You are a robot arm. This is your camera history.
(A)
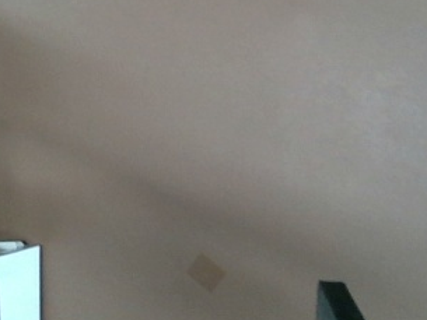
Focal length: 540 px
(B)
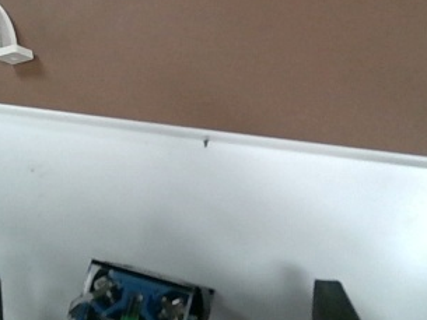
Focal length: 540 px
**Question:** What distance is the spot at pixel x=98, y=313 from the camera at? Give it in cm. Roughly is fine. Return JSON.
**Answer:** {"value_cm": 16}

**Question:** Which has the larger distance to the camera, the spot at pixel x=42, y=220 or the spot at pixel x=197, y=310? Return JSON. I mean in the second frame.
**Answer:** {"value": "spot at pixel x=42, y=220"}

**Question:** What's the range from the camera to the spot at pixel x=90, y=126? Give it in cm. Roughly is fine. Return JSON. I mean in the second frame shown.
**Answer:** {"value_cm": 21}

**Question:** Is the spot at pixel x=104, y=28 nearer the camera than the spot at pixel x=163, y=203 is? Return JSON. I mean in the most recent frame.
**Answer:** {"value": false}

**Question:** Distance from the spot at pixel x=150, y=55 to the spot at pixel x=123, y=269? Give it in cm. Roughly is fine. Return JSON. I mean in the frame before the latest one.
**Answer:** {"value_cm": 21}

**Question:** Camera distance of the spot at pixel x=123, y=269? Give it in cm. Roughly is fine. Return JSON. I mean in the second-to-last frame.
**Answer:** {"value_cm": 54}

